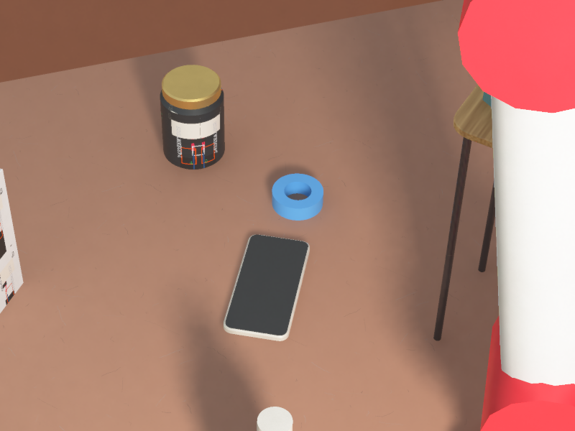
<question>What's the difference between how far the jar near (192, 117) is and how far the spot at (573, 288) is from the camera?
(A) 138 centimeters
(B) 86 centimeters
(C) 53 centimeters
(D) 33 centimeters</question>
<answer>(C)</answer>
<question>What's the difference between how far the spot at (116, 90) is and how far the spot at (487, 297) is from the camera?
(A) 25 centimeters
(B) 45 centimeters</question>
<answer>(A)</answer>
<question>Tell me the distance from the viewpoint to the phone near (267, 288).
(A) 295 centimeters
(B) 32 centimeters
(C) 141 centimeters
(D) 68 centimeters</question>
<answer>(C)</answer>
